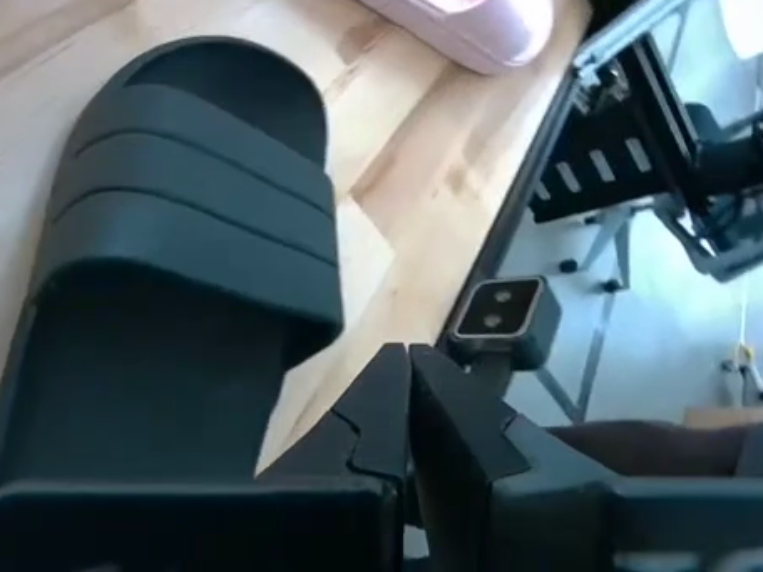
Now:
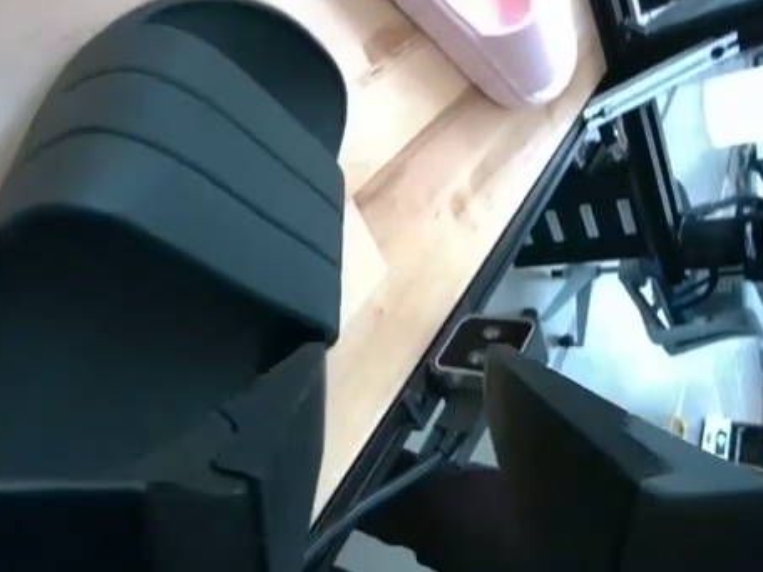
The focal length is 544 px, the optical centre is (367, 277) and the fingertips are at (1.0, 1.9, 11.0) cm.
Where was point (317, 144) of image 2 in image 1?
[300, 159]
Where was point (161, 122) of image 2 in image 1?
[157, 172]
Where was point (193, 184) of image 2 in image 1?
[195, 220]
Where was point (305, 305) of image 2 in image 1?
[311, 305]
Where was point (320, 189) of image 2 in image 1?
[309, 199]
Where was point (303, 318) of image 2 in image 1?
[311, 316]
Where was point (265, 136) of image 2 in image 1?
[248, 161]
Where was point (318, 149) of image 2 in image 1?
[303, 163]
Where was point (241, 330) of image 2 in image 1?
[262, 335]
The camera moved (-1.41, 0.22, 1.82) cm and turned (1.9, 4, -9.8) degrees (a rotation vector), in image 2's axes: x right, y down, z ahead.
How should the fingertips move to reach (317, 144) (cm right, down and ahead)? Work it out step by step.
Match in image 1: (300, 159)
Lens distortion: small
Without the rotation = (300, 159) rotated by (-1.9, -4, 9.8) degrees = (282, 164)
Shift in x = 282 - 317 = -35 px
Pixels from centre = 282 - 367 = -85 px
Depth = (focal length × move right - pixels from centre × move ahead) / shift = (544 × (-1.41) - (-85) × 1.82) / (-35) = (-767.04 - (-154.7)) / (-35) = -612.34 / (-35) = 17.5 cm
Right of the camera = (x - centre x) × depth / focal length = (317 - 367) × 17.5 / 544 = -1.6 cm
Down from the camera = (y - centre y) × depth / focal length = (144 - 277) × 17.5 / 544 = -4.3 cm
Offset = (right, down, depth) - fingertips = (-1.6, -4.3, 17.5) - (1.0, 1.9, 11.0) = (-2.6, -6.2, 6.5) cm
Between the fingers? no
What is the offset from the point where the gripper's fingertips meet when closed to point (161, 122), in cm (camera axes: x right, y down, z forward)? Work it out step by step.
Match in image 1: (157, 172)
Lens distortion: small
Without the rotation = (157, 172) rotated by (-1.9, -4, 9.8) degrees = (134, 150)
Shift in y = 150 - 122 = 28 px
Pixels from centre = 150 - 277 = -127 px
Depth = (focal length × move down - pixels from centre × move ahead) / shift = (544 × 0.22 - (-127) × 1.82) / 28 = (119.68 - (-231.14)) / 28 = 350.82 / 28 = 12.5 cm
Right of the camera = (x - centre x) × depth / focal length = (161 - 367) × 12.5 / 544 = -4.7 cm
Down from the camera = (y - centre y) × depth / focal length = (122 - 277) × 12.5 / 544 = -3.6 cm
Offset = (right, down, depth) - fingertips = (-4.7, -3.6, 12.5) - (1.0, 1.9, 11.0) = (-5.7, -5.5, 1.5) cm
Between the fingers? no
